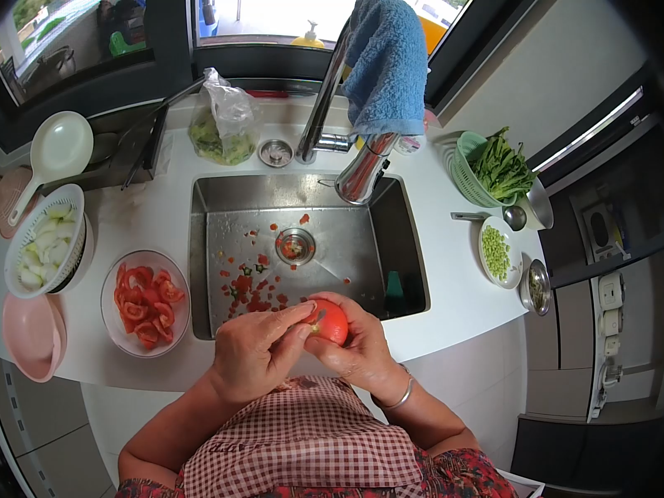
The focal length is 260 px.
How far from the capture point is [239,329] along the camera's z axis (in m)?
0.255

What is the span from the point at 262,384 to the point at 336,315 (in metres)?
0.115

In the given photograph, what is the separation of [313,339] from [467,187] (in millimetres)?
673

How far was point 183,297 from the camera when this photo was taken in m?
0.421

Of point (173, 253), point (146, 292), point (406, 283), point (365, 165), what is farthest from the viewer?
point (406, 283)

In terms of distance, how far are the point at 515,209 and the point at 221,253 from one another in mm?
1023

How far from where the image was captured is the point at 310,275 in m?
0.780

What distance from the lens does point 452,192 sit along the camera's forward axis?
0.724m

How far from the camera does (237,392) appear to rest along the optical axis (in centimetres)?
23.3

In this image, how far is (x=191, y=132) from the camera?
52.8 centimetres

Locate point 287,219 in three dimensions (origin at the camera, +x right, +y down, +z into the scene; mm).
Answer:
(-143, -96, 814)

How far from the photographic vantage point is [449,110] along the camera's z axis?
2.144 feet

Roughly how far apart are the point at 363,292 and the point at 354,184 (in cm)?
55.3

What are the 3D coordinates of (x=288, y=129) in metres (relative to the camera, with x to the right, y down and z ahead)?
(-0.114, -0.328, 0.637)

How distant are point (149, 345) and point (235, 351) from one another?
287mm

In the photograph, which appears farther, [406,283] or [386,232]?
[386,232]

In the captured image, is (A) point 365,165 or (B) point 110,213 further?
(B) point 110,213

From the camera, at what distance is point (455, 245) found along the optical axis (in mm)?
675

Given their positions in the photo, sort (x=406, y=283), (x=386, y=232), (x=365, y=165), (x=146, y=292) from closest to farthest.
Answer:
(x=365, y=165) < (x=146, y=292) < (x=406, y=283) < (x=386, y=232)

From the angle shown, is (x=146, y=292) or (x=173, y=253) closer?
(x=146, y=292)

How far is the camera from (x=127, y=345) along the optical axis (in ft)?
1.180

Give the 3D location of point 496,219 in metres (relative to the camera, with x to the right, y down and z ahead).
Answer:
(0.548, -0.099, 0.716)

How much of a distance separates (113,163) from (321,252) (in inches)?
27.75
